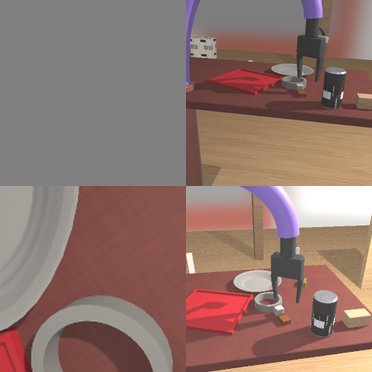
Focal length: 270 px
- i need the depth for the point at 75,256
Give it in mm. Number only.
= 182
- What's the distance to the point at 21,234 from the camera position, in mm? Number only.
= 189
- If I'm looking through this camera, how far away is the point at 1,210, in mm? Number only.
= 192
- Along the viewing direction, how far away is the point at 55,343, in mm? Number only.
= 192
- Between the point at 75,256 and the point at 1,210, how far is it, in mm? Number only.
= 68
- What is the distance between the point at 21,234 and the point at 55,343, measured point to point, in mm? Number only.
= 80
